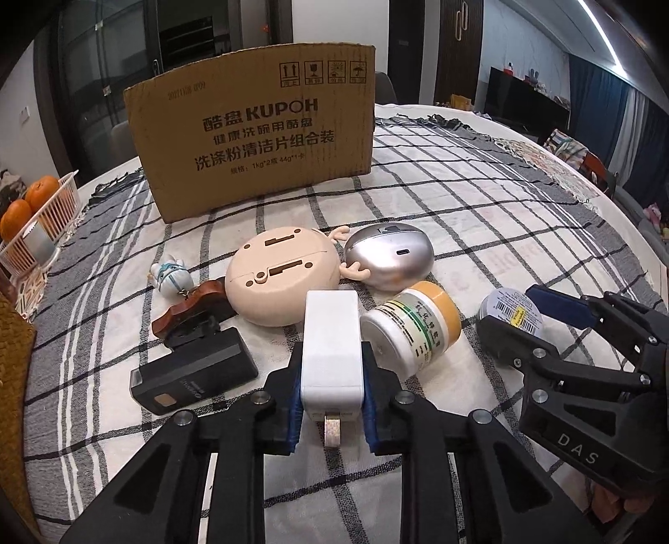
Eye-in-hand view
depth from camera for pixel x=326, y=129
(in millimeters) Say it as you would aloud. Two hundred thirteen millimetres.
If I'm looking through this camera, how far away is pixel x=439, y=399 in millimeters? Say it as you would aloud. One hundred twenty millimetres.
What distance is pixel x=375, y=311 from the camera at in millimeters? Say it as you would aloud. One hundred seventeen millimetres.
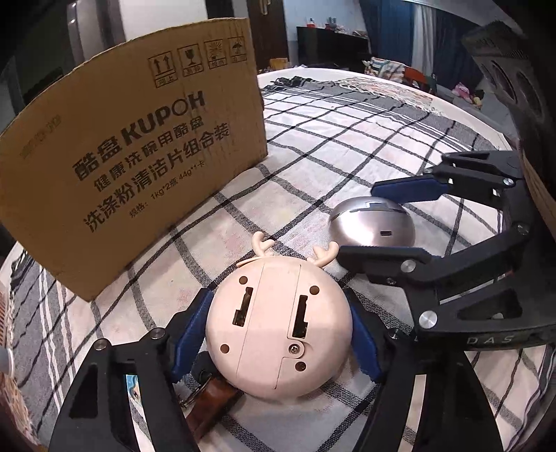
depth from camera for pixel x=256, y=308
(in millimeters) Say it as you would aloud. Ninety-one millimetres.
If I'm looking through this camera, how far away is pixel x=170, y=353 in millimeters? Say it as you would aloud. Sixty-six millimetres.
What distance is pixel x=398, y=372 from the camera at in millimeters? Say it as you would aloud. Fifty-two millimetres.
